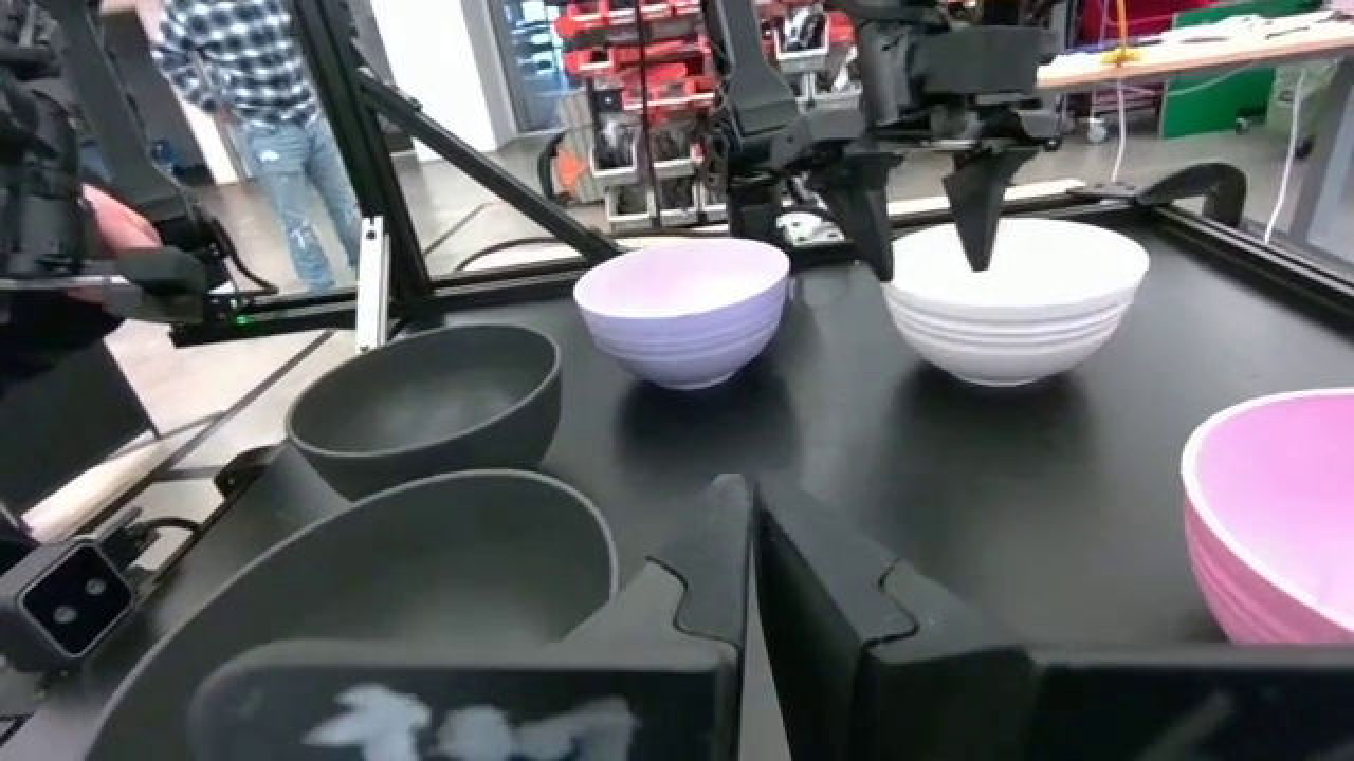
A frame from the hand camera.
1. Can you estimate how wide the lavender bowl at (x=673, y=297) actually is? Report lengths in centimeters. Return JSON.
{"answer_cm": 12.9}
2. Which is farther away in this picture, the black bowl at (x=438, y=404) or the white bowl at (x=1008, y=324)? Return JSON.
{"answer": "black bowl"}
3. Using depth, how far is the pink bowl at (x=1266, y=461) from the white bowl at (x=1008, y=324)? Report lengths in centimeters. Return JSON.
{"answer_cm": 13.8}
